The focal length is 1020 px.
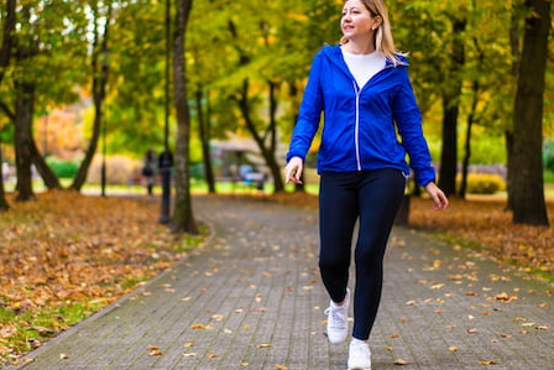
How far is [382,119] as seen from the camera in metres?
6.02

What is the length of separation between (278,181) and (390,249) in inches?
978

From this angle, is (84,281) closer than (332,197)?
No

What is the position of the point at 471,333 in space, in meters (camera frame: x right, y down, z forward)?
(1.45, 1.10, 7.66)

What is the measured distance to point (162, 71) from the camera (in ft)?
115

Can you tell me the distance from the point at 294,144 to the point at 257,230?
14.7 m

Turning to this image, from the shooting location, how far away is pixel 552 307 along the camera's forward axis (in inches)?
361

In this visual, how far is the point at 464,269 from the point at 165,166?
9512mm

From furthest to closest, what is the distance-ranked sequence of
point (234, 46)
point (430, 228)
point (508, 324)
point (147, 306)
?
point (234, 46)
point (430, 228)
point (147, 306)
point (508, 324)

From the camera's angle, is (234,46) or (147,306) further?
(234,46)

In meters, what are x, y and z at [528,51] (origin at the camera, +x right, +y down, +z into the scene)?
(4.64, -2.46, 18.97)

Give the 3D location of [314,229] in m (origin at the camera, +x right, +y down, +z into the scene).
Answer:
(0.77, 0.91, 21.06)

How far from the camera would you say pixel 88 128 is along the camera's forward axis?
5816 centimetres

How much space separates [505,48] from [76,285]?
20.5 m

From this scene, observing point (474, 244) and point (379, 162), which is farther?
point (474, 244)

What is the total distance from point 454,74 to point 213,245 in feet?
36.7

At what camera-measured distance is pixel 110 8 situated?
20.5 metres

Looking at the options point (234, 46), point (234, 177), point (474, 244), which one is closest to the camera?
point (474, 244)

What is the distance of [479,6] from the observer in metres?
20.1

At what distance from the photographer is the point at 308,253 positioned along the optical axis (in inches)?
612

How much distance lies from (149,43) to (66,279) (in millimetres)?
13546

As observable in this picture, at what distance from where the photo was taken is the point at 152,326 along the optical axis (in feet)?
27.2

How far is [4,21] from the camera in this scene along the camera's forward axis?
23.0m
